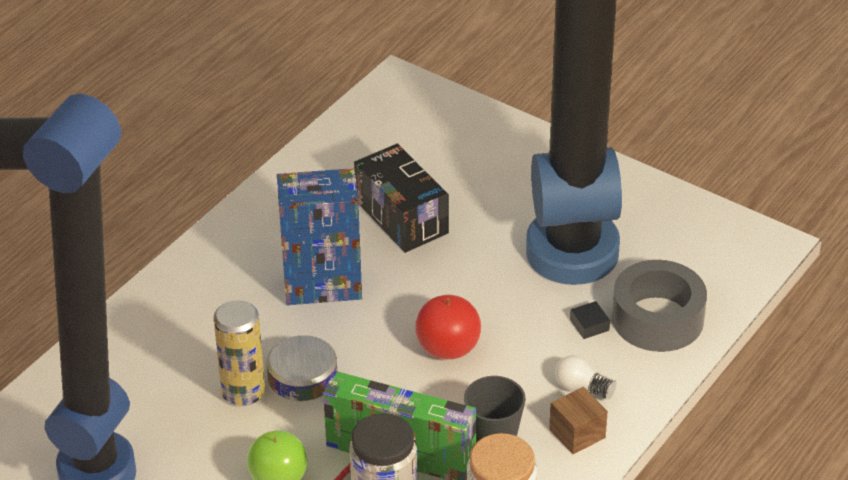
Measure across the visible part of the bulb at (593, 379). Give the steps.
True span ≈ 7.6 cm
Edge pixels: (556, 367), (615, 387)
Span in the image = sqrt((615 - 556)^2 + (387 - 367)^2) = 62 px
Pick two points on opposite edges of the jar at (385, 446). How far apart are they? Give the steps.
True span ≈ 7.3 cm
Edge pixels: (350, 446), (416, 446)
Span in the image = 416 - 350 = 66 px
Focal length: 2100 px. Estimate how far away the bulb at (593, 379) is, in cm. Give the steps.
Distance = focal length * true span / span in the image = 2100 * 7.6 / 62 = 257.4 cm
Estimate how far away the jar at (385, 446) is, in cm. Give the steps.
Distance = focal length * true span / span in the image = 2100 * 7.3 / 66 = 232.3 cm
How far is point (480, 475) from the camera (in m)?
2.30
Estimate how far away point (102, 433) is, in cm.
234.2
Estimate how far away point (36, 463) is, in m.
2.46
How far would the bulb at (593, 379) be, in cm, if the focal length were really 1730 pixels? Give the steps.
Distance = focal length * true span / span in the image = 1730 * 7.6 / 62 = 212.1 cm
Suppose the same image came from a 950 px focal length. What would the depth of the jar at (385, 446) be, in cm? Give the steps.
Distance = focal length * true span / span in the image = 950 * 7.3 / 66 = 105.1 cm
